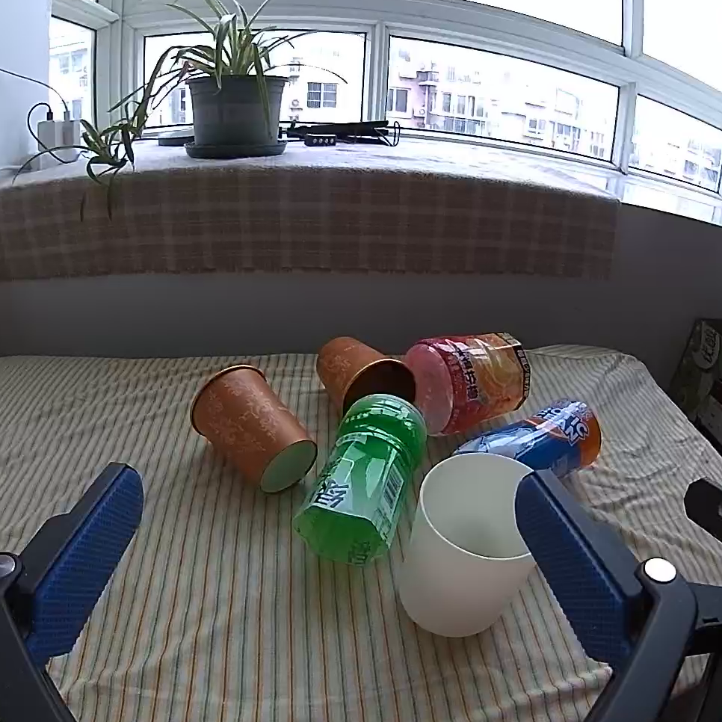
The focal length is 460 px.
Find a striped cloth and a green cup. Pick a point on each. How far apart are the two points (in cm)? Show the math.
Striped cloth: at (220, 642), depth ≈ 22.0 cm
Green cup: at (350, 514), depth ≈ 24.9 cm
Gap in the image plane ≈ 10.6 cm
Depth gap = 24.9 - 22.0 = 2.9 cm
Total distance = √(gap in the image plane² + depth gap²) = √(10.6² + 2.9²) = 11.0 cm
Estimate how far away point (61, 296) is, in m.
0.55
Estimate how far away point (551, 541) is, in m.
0.09
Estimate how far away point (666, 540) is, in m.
0.27
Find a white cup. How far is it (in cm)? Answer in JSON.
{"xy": [466, 565], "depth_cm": 18.6}
